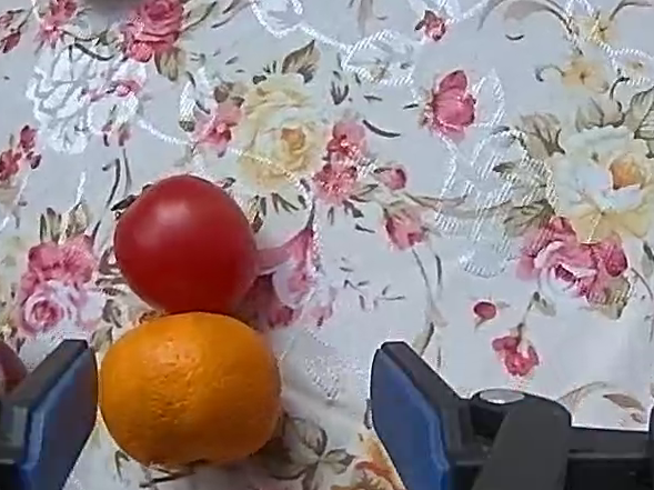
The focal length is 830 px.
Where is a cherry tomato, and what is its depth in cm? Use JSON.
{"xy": [182, 241], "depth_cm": 18.8}
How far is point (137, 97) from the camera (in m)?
0.232
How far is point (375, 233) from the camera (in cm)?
20.3
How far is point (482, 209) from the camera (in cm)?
19.7
